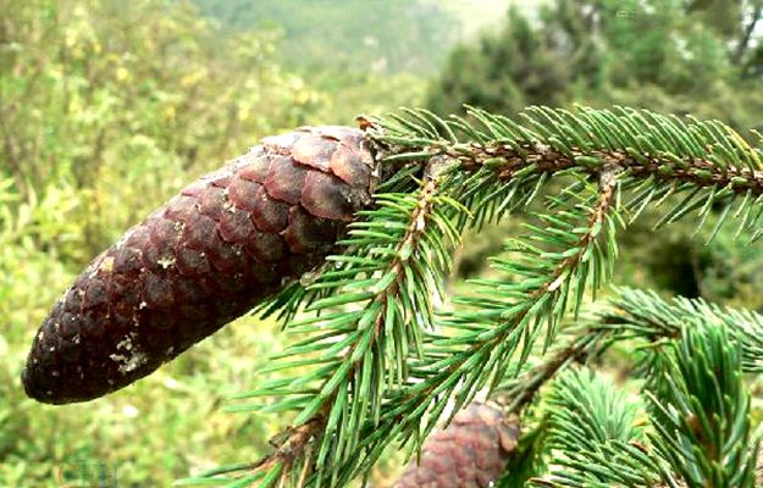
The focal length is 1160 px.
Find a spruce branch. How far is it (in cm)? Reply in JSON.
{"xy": [360, 331], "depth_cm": 26.1}
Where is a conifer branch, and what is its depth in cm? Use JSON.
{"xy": [501, 327], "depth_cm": 27.1}
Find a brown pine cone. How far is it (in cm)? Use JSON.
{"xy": [200, 261], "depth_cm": 28.1}
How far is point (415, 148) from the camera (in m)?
0.298
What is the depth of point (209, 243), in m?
0.282
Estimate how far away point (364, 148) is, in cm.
29.8
